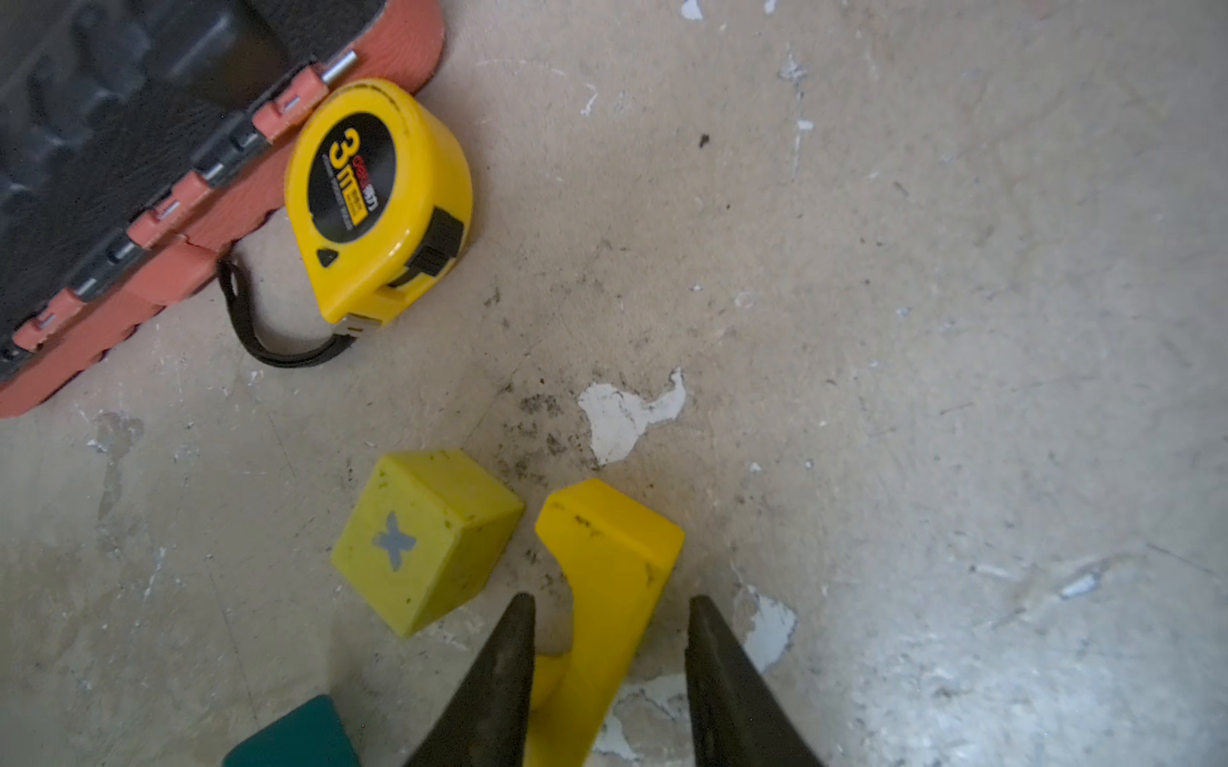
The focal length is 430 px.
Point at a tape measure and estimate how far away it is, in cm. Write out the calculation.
Pixel: (377, 174)
Opposite edges: (285, 196), (432, 286)
Size in pixels = sqrt((432 - 285)^2 + (286 - 196)^2) = 172 px
True size ≈ 5.0 cm
Depth = focal length * true size / size in pixels = 430 * 5.0 / 172 = 12.5 cm
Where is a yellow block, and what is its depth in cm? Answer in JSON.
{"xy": [437, 515], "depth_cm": 9.7}
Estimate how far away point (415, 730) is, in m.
0.13
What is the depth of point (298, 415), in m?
0.15
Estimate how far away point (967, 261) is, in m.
0.10
